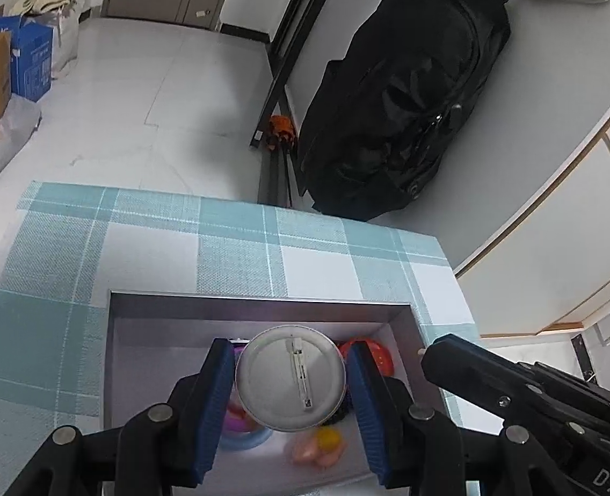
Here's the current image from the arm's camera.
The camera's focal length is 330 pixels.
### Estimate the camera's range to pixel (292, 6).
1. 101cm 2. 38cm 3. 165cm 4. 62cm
3. 165cm

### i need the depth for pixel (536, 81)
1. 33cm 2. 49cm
1. 33cm

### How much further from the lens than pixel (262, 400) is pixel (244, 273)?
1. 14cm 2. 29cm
1. 14cm

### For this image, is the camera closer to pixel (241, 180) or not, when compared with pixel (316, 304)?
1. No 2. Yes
1. No

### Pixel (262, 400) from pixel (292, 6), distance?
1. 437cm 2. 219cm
2. 219cm

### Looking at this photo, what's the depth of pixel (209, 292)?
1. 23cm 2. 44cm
1. 23cm

